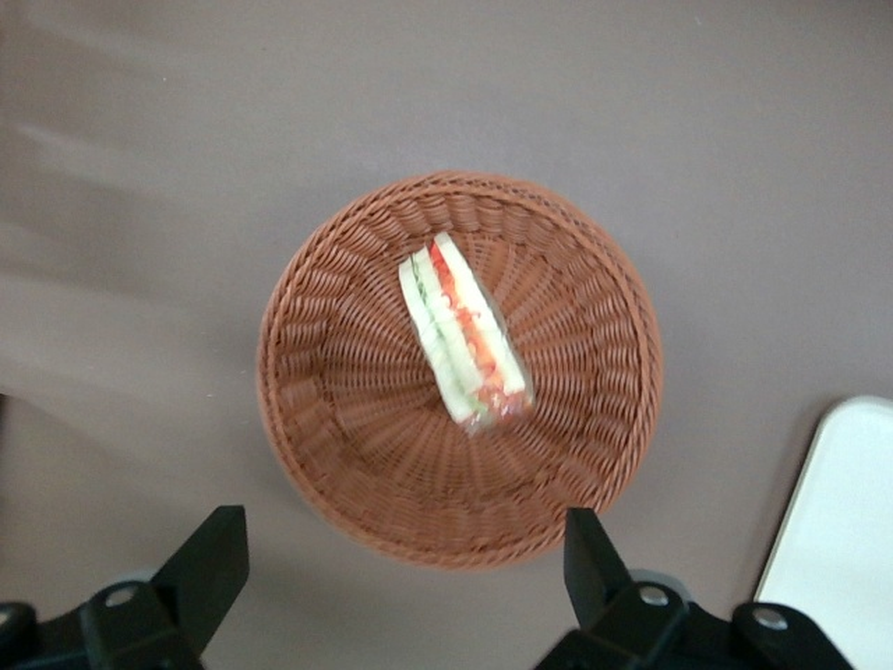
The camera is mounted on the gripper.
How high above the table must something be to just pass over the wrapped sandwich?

12.7 centimeters

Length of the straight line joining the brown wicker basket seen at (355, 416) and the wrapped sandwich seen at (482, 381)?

15.9 centimeters

